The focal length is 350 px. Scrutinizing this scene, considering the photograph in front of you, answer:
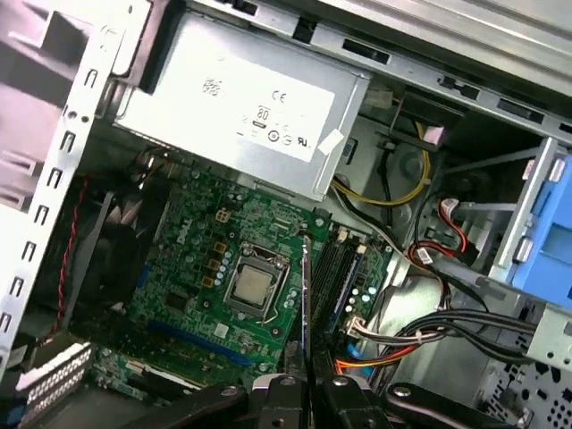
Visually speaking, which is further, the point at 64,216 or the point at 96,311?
the point at 96,311

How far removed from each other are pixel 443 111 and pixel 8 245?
1.423 feet

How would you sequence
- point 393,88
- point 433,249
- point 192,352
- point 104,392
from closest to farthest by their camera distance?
point 393,88
point 433,249
point 192,352
point 104,392

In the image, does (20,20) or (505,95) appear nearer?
(505,95)

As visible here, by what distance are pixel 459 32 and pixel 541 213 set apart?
11.1 cm

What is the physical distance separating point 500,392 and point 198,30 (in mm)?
414

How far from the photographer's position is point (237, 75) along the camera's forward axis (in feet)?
0.68

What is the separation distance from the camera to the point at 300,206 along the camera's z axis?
0.36m

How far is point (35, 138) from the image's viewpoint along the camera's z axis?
1.191ft

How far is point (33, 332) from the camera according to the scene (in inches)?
8.60

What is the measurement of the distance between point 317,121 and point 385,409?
15.3 centimetres

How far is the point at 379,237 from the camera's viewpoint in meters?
0.35

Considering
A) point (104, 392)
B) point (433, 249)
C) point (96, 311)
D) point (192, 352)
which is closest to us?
point (96, 311)

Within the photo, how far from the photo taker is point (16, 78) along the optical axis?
0.29 meters

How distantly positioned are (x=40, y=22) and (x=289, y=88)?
0.32 m

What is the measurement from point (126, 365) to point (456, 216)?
0.34 meters

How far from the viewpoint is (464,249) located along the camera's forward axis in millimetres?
271

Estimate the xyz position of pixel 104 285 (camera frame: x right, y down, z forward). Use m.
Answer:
(-0.132, 0.049, 0.254)

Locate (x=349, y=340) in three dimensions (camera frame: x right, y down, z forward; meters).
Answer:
(0.059, 0.116, 0.334)

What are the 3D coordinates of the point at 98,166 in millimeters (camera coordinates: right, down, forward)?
(-122, -34, 228)

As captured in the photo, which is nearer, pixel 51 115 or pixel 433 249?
pixel 433 249

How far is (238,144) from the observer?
209 mm

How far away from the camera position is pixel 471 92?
0.19 metres
